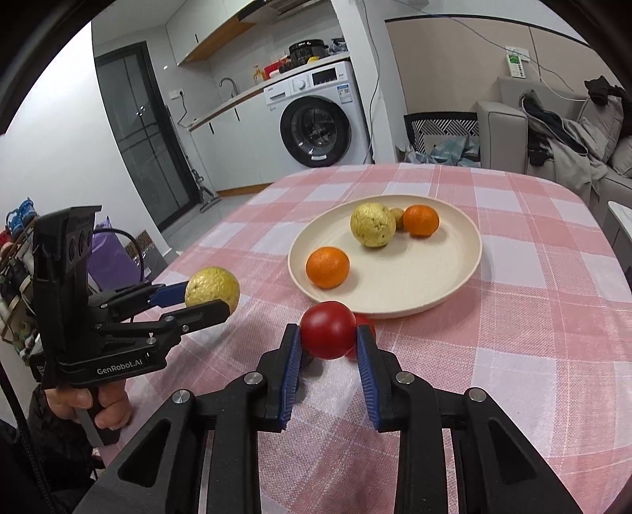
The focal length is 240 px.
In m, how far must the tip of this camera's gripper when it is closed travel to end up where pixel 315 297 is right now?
0.069

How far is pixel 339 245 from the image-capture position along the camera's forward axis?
0.280 metres

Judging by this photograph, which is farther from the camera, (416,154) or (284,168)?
(284,168)

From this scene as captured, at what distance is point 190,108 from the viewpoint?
68.59 inches

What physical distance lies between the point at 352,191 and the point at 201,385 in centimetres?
37.0

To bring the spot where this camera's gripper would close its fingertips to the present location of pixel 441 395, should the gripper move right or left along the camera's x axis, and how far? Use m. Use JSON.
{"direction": "right", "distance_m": 0.038}

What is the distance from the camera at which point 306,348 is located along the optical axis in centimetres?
12.0

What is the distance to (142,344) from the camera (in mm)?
106

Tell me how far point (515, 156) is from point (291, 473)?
1175 mm

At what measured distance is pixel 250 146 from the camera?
1.676m

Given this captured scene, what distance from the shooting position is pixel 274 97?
1216 millimetres

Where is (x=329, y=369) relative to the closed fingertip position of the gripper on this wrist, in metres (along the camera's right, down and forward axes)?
(0.001, 0.035, 0.040)

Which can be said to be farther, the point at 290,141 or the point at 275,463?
the point at 290,141

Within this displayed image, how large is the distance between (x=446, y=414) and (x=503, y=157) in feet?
3.657

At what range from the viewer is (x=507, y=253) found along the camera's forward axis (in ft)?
0.666

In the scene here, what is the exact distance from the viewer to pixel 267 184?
188.3cm

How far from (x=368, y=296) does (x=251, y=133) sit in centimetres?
186.8

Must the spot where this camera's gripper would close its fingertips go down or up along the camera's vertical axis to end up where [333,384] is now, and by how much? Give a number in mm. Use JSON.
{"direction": "down", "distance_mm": 42}

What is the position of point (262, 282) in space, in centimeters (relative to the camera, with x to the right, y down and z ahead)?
(-7.4, 1.1, 27.2)

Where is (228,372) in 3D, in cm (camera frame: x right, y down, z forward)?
(-8.6, 8.7, 18.6)

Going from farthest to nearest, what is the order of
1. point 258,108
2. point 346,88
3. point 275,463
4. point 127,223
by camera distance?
point 258,108 > point 127,223 > point 346,88 > point 275,463

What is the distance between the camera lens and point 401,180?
0.401m

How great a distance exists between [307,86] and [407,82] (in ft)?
2.493

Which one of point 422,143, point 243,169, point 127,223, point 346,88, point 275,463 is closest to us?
point 275,463

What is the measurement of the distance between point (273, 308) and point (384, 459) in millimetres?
170

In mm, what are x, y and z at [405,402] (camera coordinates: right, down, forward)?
(26, 43, 69)

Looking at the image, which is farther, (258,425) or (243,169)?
(243,169)
